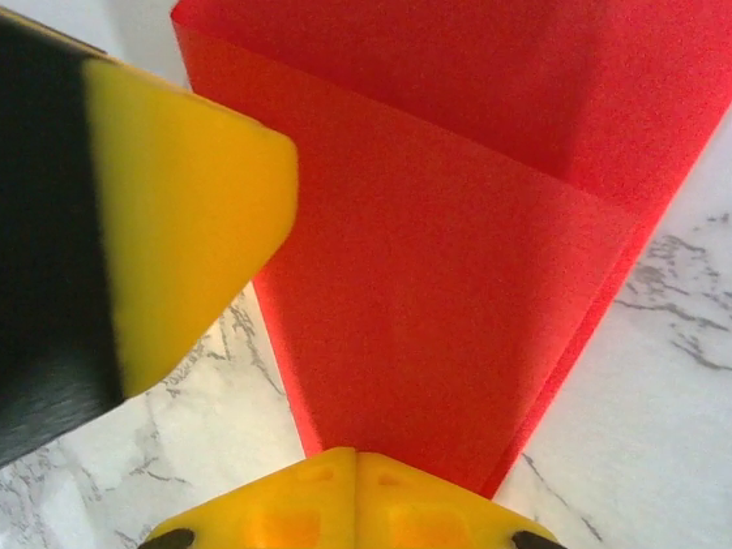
Input: Which is farther out, the worktop at pixel (706,474) or the point at (15,8)?
Output: point at (15,8)
Input: Which is farther out, the point at (45,528) or the point at (294,26)?
Output: point at (45,528)
Input: Which is farther out, the point at (33,381) or the point at (375,240)?
Output: point at (375,240)
Input: distance camera the point at (663,29)
In centimeters, please. Number only.
Output: 6.9
Input: How far is the worktop at pixel (706,474) from the point at (15,8) (centimeters)? Number only.
Output: 18.5
Input: How far from the camera would you say the point at (638,114) is (centimeters)? Number only.
Output: 7.1
Input: The point at (33,381) and the point at (375,240): distance (centimeters)? Number only.
Output: 5.4
